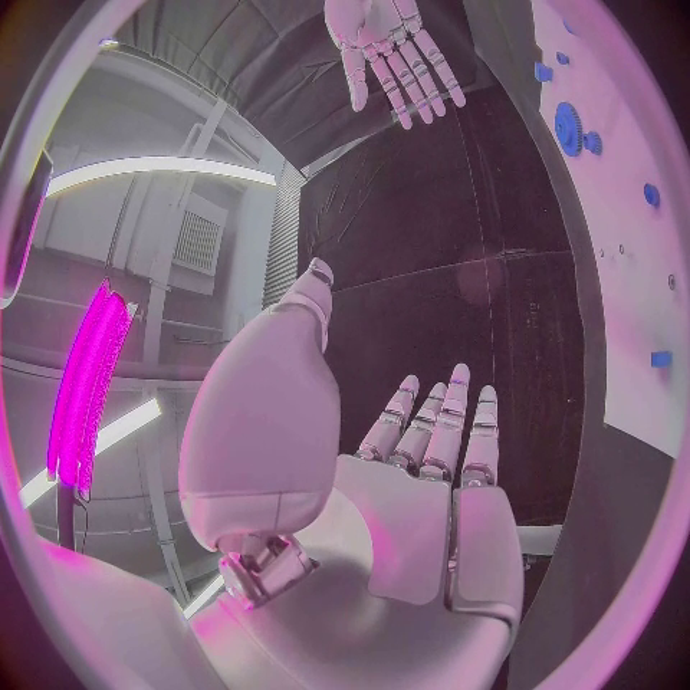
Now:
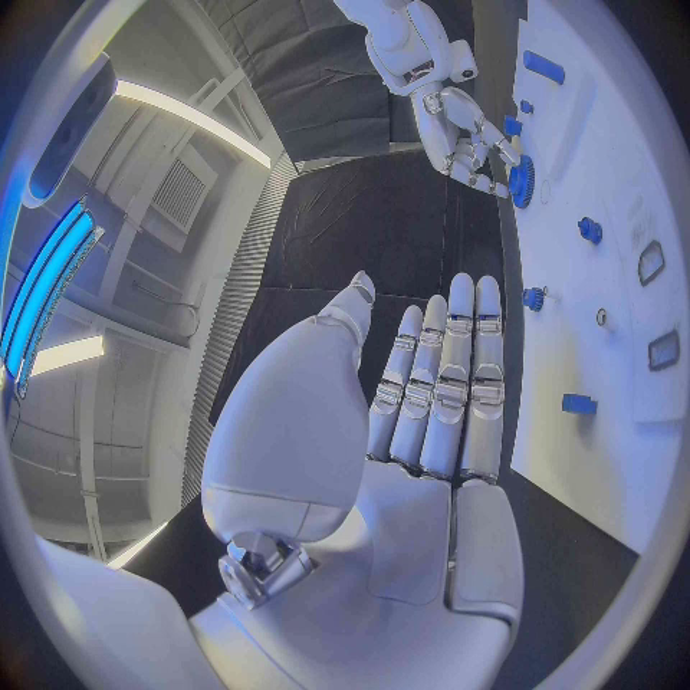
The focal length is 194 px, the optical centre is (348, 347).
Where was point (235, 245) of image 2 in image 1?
[262, 269]
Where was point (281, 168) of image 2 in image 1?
[287, 181]
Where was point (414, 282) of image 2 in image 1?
[453, 249]
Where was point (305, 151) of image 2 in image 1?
[307, 155]
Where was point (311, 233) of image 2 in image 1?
[336, 232]
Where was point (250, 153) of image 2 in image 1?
[252, 177]
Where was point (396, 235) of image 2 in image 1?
[424, 205]
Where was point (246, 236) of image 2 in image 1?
[271, 257]
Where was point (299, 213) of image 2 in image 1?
[319, 216]
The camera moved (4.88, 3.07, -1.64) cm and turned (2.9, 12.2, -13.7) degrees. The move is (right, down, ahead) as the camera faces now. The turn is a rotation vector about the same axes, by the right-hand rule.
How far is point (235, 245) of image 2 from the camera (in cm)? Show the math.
Match in image 1: (262, 269)
Lens distortion: too large to triangulate
Depth by eye ≈ 137.4 cm
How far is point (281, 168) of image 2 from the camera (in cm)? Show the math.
Match in image 1: (287, 181)
Lens distortion: too large to triangulate
Depth by eye ≈ 141.0 cm
